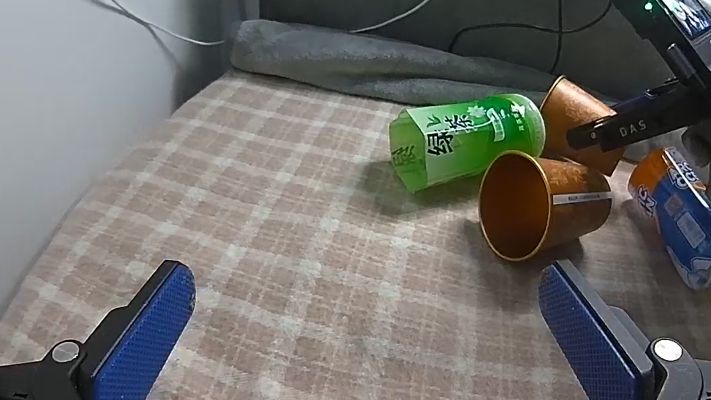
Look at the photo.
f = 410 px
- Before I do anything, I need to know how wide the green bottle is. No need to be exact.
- 5 centimetres
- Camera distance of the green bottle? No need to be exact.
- 28 centimetres
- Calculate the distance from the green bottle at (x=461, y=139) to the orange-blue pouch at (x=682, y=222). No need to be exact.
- 20 centimetres
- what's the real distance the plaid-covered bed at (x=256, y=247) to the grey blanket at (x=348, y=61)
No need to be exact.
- 22 centimetres
